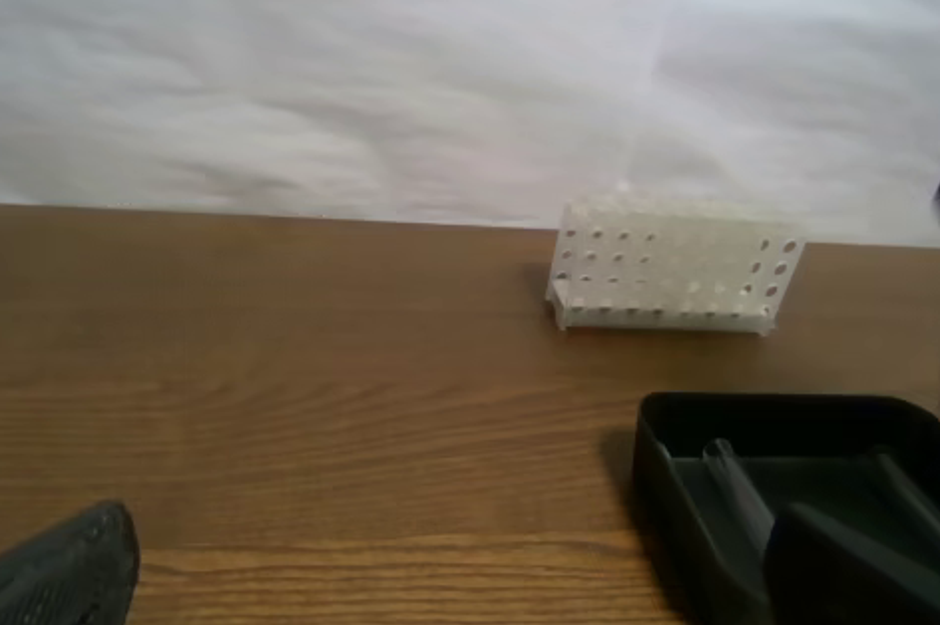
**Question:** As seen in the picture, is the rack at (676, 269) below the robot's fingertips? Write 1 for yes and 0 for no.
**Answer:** 0.

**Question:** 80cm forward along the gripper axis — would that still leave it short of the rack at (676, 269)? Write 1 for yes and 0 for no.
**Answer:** 0

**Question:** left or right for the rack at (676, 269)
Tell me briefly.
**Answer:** Confirmed: right.

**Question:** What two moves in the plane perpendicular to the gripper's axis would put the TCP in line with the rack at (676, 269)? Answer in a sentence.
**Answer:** It's 16.2cm to the right and 11.8cm down in the gripper's frame.

